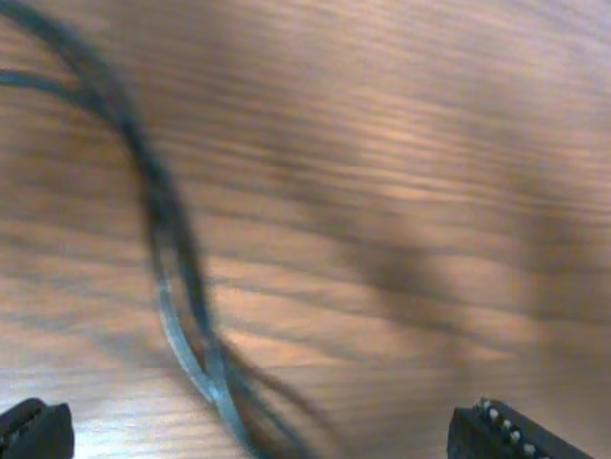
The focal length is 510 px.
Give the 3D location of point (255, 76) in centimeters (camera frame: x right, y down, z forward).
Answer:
(-2.2, -6.6, 22.1)

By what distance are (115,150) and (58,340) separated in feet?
0.24

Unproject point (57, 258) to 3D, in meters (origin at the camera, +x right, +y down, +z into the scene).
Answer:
(-0.089, 0.010, 0.176)

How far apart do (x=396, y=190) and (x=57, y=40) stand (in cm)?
15.9

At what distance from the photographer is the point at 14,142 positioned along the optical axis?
0.571 ft

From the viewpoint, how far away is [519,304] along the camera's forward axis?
0.28m

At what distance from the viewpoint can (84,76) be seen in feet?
0.61

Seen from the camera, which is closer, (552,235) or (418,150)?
(418,150)

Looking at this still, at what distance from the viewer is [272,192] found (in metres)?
0.22

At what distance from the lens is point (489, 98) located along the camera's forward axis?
0.935ft

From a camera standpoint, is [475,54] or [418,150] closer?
[418,150]

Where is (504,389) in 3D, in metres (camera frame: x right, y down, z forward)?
(0.103, 0.083, 0.270)

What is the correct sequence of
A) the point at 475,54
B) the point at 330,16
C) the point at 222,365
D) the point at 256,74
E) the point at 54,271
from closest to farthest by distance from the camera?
the point at 54,271 → the point at 222,365 → the point at 256,74 → the point at 330,16 → the point at 475,54

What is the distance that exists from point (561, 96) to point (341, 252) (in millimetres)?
179

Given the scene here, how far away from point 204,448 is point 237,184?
4.20 inches

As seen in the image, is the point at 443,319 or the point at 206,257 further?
the point at 443,319

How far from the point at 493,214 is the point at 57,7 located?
0.741 ft

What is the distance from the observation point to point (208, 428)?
0.641 ft

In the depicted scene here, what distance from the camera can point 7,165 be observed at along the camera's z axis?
172mm

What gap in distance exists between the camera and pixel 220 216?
207 millimetres

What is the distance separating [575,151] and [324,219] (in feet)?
0.58

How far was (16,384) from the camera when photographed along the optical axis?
0.17 metres

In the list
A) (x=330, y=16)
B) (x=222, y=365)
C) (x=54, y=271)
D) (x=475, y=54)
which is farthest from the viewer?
(x=475, y=54)
